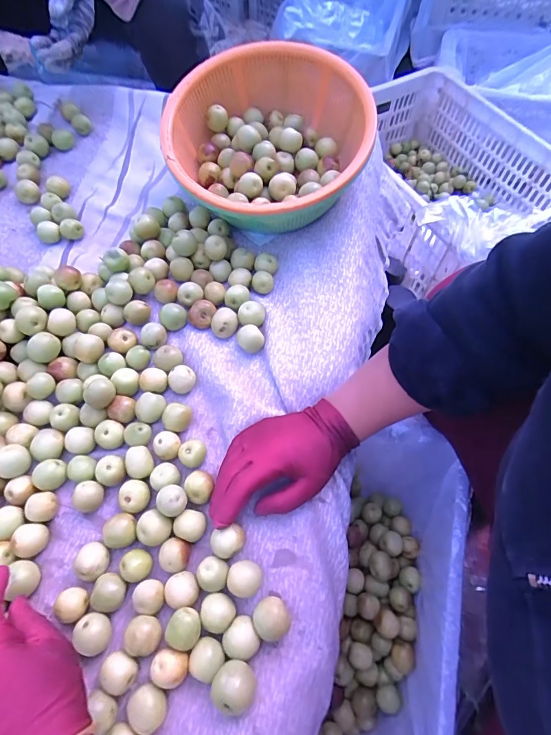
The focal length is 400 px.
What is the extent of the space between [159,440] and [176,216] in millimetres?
313

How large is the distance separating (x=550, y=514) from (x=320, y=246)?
41.3cm

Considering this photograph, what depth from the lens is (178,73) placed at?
76.1 centimetres

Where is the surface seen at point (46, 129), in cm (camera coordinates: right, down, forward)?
(-36.1, -37.5, 63.7)

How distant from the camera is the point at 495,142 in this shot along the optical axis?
37.93 inches

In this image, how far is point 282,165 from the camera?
1.802 ft

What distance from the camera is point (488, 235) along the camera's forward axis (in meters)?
0.668

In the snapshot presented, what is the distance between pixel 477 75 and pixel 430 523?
1488 mm

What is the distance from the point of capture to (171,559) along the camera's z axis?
362mm

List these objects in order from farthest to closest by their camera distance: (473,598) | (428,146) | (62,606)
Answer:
(428,146), (473,598), (62,606)

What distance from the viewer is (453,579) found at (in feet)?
1.508

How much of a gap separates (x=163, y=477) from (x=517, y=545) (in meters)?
0.299

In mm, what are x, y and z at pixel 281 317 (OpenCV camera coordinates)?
(7, -61, 488)

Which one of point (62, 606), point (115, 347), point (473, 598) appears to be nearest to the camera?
point (62, 606)

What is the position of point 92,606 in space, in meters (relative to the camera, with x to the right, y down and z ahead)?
(-0.159, 0.207, 0.350)

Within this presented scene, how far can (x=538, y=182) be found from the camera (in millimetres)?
893

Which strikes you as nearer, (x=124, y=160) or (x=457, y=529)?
(x=457, y=529)

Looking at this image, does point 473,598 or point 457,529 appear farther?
point 473,598

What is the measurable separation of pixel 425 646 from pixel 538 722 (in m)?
0.341

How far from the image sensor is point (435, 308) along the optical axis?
1.166ft

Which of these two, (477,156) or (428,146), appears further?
(428,146)

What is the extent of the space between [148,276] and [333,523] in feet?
1.156

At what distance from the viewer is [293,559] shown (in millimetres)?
372
